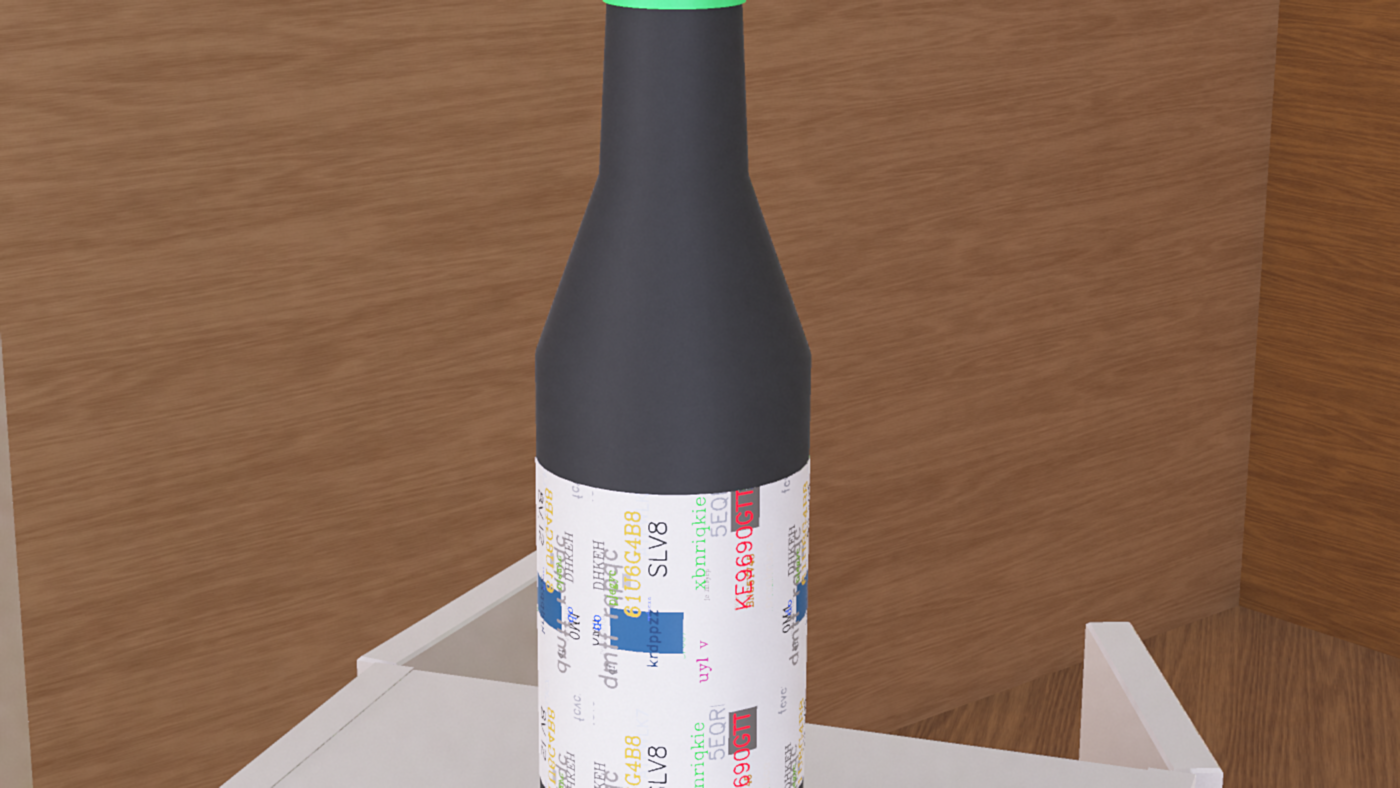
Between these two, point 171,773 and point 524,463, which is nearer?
point 171,773

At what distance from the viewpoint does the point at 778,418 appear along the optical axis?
532 millimetres

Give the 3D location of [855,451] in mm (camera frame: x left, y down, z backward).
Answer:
(-235, 87, -3823)

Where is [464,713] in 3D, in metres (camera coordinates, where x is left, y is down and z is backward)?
(0.066, 0.089, -0.707)

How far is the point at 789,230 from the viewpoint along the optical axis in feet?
11.924

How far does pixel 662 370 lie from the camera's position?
0.520 meters

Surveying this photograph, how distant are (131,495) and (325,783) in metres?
2.418

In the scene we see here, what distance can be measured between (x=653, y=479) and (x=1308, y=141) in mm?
3927

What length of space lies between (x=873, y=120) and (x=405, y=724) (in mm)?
3059

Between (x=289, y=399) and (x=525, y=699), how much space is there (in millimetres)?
2456

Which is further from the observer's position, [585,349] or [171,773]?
[171,773]

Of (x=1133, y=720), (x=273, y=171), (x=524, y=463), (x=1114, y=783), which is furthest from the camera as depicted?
(x=524, y=463)

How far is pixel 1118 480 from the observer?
13.990 ft

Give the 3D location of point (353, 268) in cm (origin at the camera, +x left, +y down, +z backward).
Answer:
(43.2, -15.7, -315.1)

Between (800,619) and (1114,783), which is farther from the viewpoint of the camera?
(1114,783)

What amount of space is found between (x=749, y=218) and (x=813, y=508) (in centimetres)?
326.8

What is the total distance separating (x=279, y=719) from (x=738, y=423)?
9.121ft

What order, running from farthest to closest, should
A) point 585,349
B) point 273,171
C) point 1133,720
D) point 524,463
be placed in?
point 524,463 > point 273,171 > point 1133,720 > point 585,349

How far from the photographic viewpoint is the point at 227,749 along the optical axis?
3.178m

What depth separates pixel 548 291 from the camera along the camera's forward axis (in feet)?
11.039

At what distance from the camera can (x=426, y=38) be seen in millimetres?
3151

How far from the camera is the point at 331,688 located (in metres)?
3.265

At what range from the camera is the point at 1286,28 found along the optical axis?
4280mm
